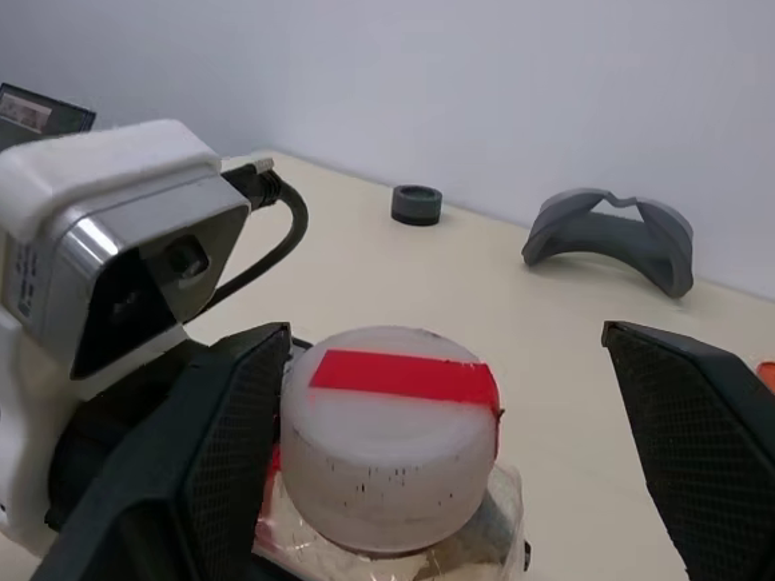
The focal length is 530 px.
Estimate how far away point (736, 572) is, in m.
0.07
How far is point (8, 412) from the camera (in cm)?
11.7
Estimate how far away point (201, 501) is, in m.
0.06
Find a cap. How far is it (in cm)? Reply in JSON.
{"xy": [389, 430], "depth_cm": 9.2}
